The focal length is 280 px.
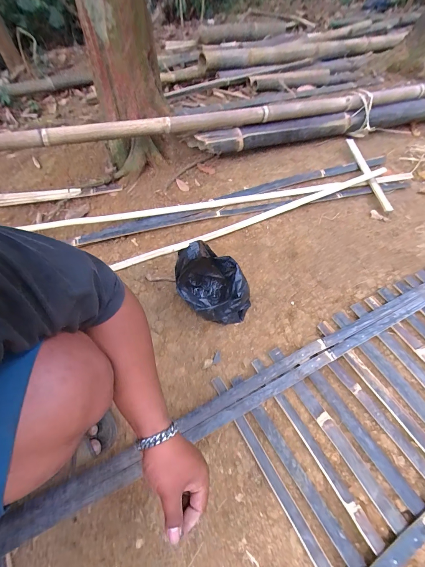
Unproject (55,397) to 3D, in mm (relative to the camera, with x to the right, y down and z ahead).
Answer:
(-135, 98, 241)

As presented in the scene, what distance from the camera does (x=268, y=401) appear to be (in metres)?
0.615

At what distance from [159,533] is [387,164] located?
1349 millimetres

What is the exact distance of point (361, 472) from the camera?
21.07 inches

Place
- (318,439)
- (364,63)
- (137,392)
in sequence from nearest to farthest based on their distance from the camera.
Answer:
(137,392) → (318,439) → (364,63)

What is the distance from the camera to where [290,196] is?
0.962 metres

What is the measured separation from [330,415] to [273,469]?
169 mm

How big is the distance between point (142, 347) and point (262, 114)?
93.7 cm

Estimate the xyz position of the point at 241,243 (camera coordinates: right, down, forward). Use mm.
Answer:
(88, -122, 853)

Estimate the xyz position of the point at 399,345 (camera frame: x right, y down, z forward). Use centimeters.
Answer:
(45.8, 15.1, 68.8)

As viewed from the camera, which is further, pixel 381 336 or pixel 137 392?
pixel 381 336

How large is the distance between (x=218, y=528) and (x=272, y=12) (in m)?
2.901

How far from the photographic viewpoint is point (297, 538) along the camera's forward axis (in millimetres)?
487

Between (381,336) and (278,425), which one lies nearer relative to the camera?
(278,425)

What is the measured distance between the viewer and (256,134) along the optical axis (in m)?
1.005

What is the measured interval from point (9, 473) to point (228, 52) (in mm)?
1951

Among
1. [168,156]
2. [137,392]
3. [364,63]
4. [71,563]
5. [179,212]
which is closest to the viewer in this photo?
[137,392]

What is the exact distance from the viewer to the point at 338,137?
44.91 inches

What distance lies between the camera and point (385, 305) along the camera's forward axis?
0.743 m

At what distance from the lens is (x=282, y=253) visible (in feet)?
2.773

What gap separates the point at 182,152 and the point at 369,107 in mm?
751

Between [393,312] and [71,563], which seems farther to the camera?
[393,312]

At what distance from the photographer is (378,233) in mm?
916
